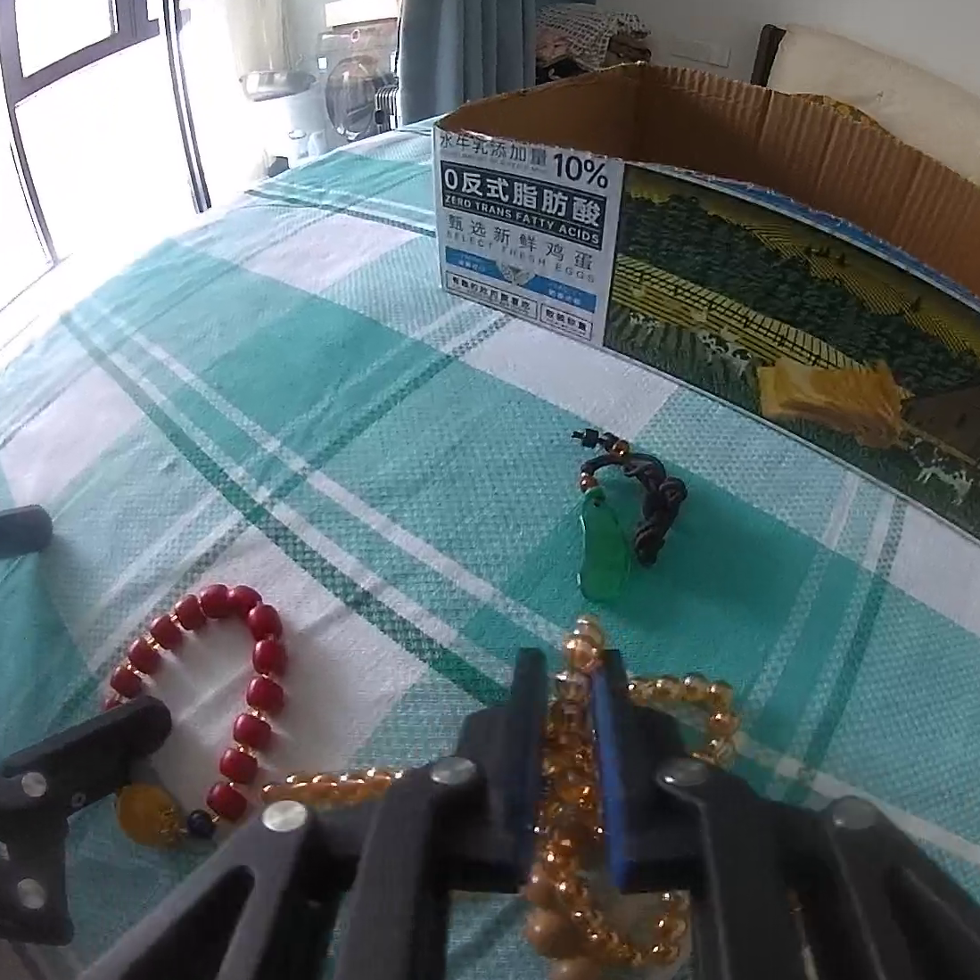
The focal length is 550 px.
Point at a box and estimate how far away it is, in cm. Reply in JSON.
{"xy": [746, 242], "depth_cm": 14.7}
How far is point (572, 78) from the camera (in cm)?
23.6
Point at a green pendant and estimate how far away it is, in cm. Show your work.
Pixel: (603, 543)
Edges: (603, 602), (606, 502)
Span in the image = sqrt((606 - 603)**2 + (602 - 502)**2) = 100 px
True span ~ 2.9 cm
Depth = focal length * true span / span in the image = 550 * 2.9 / 100 = 15.9 cm
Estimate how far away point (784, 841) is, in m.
0.06
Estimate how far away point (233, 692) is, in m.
0.12
